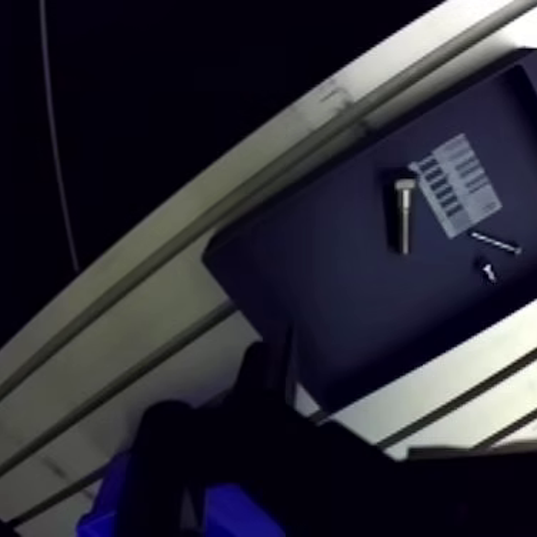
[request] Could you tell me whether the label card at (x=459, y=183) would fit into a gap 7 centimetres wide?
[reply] yes
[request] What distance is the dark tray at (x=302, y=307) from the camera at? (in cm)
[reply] 32.5 centimetres
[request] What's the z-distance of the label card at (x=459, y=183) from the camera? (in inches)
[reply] 11.7 inches
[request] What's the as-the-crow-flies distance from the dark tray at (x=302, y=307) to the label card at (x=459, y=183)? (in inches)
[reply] 4.6 inches
